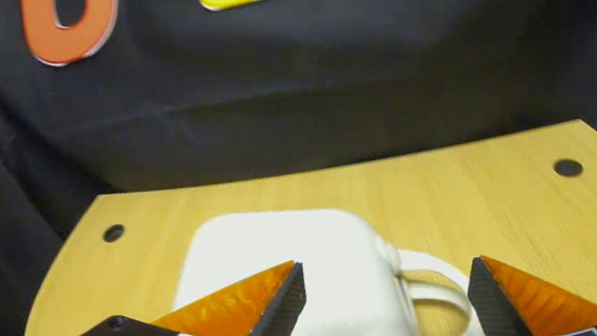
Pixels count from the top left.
(1) The spot at pixel column 123, row 21 is how far from the camera (cm)?
Solution: 45.5
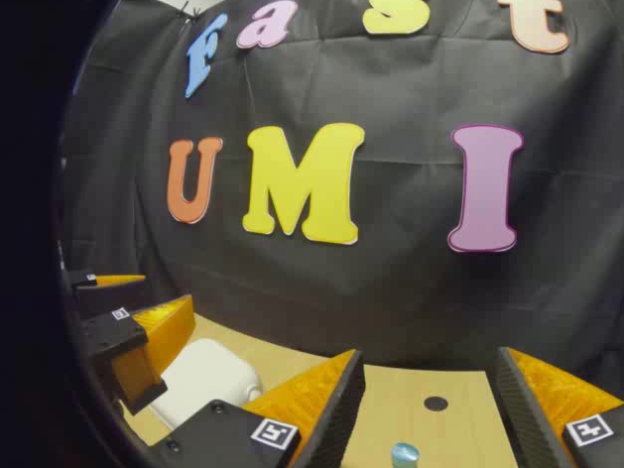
(2) The spot at pixel column 532, row 220 is how far from the camera (cm)?
Solution: 60.0
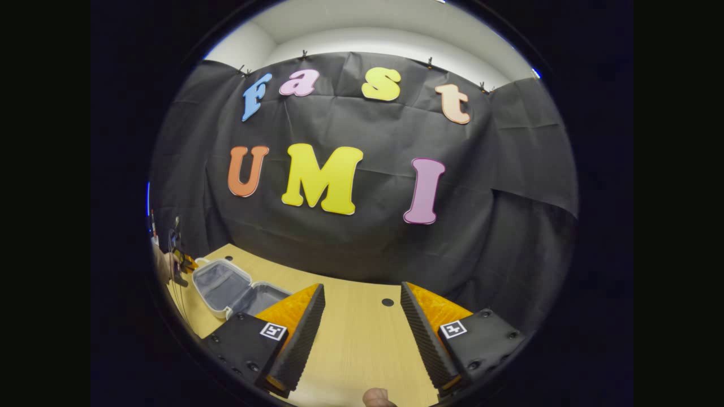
(3) The spot at pixel column 509, row 232 is how far from the camera (cm)?
Solution: 71.6
